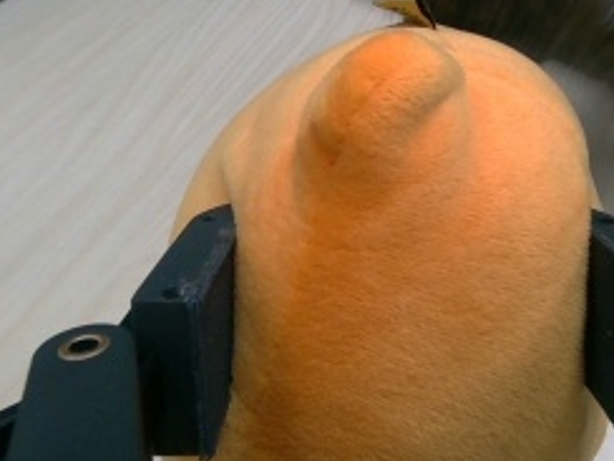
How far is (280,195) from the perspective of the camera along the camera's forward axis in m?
0.084

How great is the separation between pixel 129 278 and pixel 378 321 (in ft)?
0.630

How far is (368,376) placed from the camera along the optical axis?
7.7cm

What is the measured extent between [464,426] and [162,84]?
332 mm

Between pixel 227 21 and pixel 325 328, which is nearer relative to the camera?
pixel 325 328

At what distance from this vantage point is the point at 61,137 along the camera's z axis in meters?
0.341

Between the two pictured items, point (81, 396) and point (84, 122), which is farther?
point (84, 122)

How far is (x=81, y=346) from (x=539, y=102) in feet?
0.247

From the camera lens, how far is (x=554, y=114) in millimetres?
85

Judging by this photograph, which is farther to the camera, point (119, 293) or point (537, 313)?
point (119, 293)

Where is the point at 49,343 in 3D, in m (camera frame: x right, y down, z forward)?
(-0.031, 0.013, 0.069)

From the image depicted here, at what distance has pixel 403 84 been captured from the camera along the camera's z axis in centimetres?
7.4

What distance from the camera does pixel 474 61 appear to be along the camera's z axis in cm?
8.5

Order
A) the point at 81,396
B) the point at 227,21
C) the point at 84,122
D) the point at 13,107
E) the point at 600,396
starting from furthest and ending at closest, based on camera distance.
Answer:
the point at 227,21
the point at 13,107
the point at 84,122
the point at 600,396
the point at 81,396

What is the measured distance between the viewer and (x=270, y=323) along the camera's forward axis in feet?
0.267

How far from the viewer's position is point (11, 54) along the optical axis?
1.449 feet

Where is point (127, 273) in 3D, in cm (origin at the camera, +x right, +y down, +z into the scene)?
(-7.9, 1.9, 25.0)

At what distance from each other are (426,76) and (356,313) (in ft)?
0.114

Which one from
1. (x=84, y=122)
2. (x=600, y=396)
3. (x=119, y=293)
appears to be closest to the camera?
(x=600, y=396)

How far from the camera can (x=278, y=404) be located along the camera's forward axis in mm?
81

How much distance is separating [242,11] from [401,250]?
0.390 m

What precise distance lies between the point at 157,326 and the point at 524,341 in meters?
0.051

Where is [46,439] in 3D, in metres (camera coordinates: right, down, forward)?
(-0.024, 0.020, 0.055)
